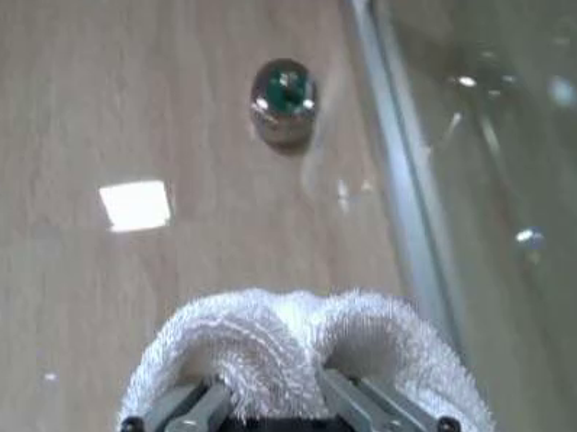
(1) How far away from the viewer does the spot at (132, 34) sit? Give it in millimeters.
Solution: 664 mm
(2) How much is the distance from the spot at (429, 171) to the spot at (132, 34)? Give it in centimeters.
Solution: 43.2 cm
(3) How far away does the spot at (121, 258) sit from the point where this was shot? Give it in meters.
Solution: 0.550 m
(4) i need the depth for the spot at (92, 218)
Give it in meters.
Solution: 0.563 m
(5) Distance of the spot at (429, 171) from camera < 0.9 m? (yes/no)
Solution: yes
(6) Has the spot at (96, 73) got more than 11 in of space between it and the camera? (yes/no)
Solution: yes
